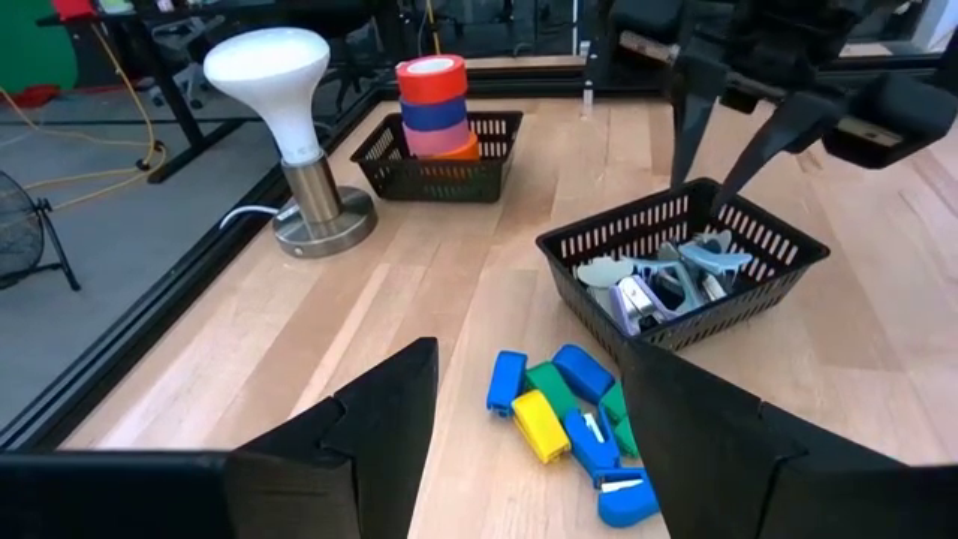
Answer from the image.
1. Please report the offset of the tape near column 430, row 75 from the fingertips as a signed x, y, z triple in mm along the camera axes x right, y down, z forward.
(-56, -192, 310)
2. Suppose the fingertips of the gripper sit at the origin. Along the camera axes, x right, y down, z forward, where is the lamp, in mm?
(-171, -172, 244)
